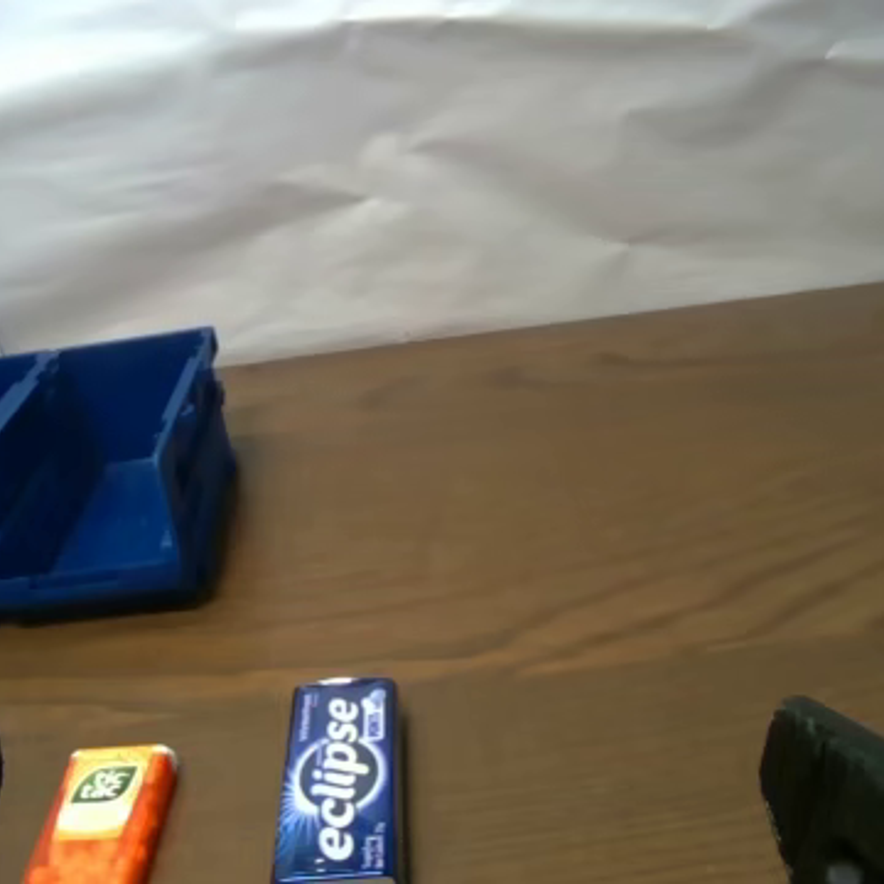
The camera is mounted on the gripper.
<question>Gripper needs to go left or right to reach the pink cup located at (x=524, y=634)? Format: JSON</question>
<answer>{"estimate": null}</answer>
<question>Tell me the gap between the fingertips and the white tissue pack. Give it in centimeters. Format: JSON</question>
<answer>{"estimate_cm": null}</answer>
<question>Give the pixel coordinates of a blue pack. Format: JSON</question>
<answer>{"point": [340, 787]}</answer>
